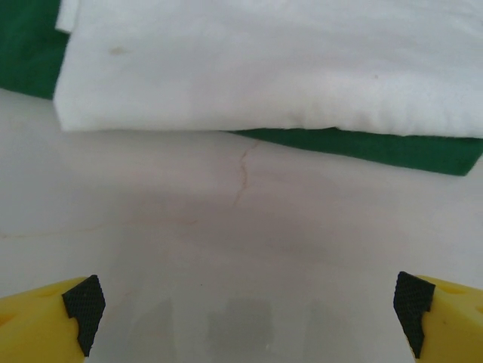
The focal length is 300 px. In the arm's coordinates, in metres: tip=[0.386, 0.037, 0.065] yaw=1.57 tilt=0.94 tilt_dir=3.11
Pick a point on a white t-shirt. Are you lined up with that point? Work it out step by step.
White t-shirt: pixel (264, 68)
Spot straight below the gripper: (243, 306)
Error right in the picture ≈ 0.010 m
Error up in the picture ≈ 0.101 m
Picture right, in the arm's axes = (cos(yaw), sin(yaw)) = (cos(1.57), sin(1.57)) = (0.001, 1.000)
Picture up, in the arm's axes = (-sin(yaw), cos(yaw)) = (-1.000, 0.001)
Move = error right × picture right + error up × picture up = 0.010 × (0.001, 1.000) + 0.101 × (-1.000, 0.001) = (-0.101, 0.010) m
New position = tip + move = (0.386, 0.037) + (-0.101, 0.010) = (0.285, 0.047) m
Distance to move = √((-0.101)² + 0.010²) = 0.101 m
Lined up (within 0.02 m)? 0.101 ≥ 0.02, so no
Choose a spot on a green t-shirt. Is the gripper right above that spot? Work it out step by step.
Green t-shirt: pixel (377, 144)
Spot straight below the gripper: (243, 306)
Error right in the picture ≈ 0.072 m
Error up in the picture ≈ 0.079 m
Picture right, in the arm's axes = (cos(yaw), sin(yaw)) = (cos(1.57), sin(1.57)) = (0.001, 1.000)
Picture up, in the arm's axes = (-sin(yaw), cos(yaw)) = (-1.000, 0.001)
Move = error right × picture right + error up × picture up = 0.072 × (0.001, 1.000) + 0.079 × (-1.000, 0.001) = (-0.079, 0.072) m
New position = tip + move = (0.386, 0.037) + (-0.079, 0.072) = (0.307, 0.109) m
Distance to move = √((-0.079)² + 0.072²) = 0.107 m
Lined up (within 0.02 m)? 0.107 ≥ 0.02, so no
